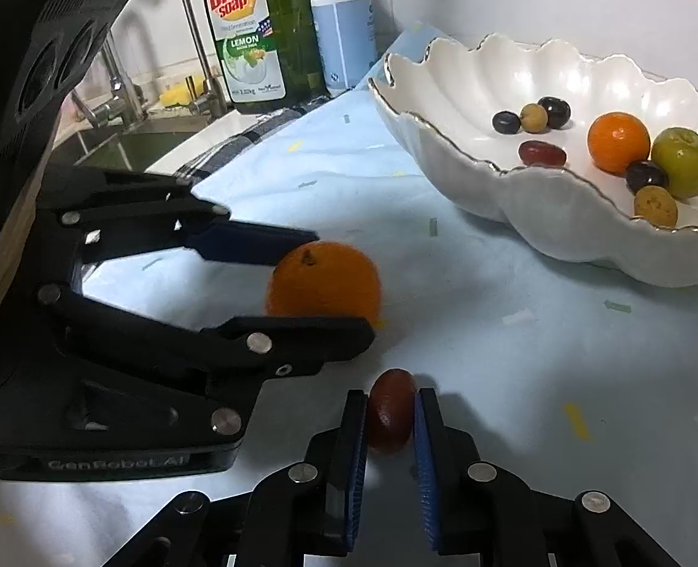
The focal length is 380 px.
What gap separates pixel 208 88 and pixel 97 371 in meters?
0.463

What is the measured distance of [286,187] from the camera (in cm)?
24.4

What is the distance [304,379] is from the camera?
0.475 ft

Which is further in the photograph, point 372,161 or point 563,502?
point 372,161

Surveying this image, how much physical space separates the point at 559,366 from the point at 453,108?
205 mm

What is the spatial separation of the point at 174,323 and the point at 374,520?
0.133 m

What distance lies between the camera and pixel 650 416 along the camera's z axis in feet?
0.335

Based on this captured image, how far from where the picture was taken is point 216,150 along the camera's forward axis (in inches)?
12.04

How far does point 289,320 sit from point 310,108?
282mm

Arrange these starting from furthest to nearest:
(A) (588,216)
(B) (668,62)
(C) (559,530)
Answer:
(B) (668,62)
(A) (588,216)
(C) (559,530)

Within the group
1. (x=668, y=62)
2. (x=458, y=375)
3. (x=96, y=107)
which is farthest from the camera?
(x=96, y=107)

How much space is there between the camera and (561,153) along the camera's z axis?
201 mm

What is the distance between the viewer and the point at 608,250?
0.374 feet

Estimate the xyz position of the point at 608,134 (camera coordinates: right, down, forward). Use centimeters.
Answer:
(15.8, -9.6, 18.2)

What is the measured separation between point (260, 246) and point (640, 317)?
0.170 metres

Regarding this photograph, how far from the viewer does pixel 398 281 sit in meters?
0.172

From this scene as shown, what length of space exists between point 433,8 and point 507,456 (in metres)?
0.399

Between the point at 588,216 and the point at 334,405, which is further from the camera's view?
the point at 334,405

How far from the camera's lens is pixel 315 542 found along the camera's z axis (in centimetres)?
6.1

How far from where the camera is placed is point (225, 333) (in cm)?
10.3

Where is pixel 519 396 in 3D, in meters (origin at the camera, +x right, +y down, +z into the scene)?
(0.061, 0.041, 0.123)

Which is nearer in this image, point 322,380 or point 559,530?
point 559,530

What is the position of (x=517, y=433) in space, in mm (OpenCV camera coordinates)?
(57, 52, 114)
